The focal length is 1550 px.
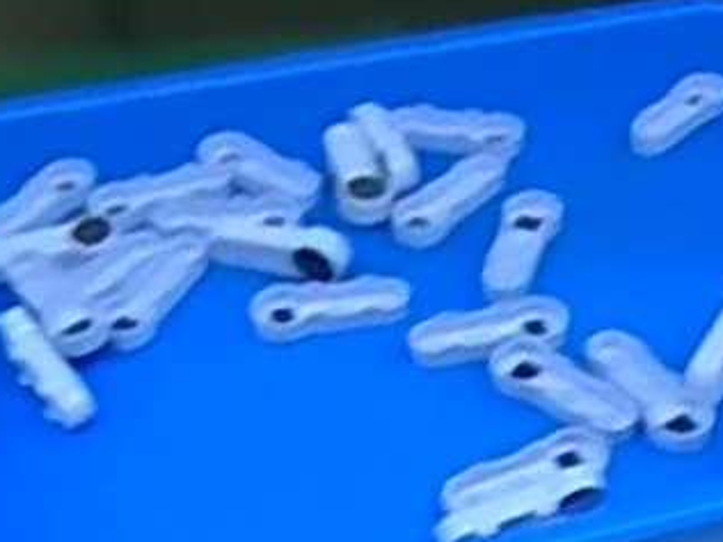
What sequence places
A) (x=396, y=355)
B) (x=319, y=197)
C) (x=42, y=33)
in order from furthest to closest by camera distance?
(x=42, y=33) → (x=319, y=197) → (x=396, y=355)

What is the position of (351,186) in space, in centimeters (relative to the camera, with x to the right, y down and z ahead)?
(-0.4, -3.1, 56.3)

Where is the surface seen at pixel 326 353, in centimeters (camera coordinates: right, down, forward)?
(-1.2, 2.7, 51.3)

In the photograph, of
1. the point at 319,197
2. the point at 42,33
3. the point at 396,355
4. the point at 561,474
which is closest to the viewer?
the point at 561,474

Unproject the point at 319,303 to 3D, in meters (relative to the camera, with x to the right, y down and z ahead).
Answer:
(-0.014, 0.011, 0.520)

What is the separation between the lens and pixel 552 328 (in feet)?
1.68

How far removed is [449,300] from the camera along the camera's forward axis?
0.52 metres

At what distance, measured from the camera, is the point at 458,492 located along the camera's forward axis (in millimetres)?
453

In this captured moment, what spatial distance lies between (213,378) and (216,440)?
2.4cm

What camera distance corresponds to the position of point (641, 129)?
586 mm

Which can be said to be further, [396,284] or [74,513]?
[396,284]

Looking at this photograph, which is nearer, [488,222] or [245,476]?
[245,476]

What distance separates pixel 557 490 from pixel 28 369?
17.3 centimetres

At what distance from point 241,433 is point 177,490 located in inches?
1.16

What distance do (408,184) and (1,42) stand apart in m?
0.47

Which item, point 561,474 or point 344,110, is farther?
point 344,110

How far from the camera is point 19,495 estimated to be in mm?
466

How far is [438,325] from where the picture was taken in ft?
1.68

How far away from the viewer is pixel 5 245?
54.1cm

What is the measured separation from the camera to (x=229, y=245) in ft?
1.80

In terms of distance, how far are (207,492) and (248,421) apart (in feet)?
0.10

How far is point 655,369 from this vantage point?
0.49 metres

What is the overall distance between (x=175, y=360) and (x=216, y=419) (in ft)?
0.09
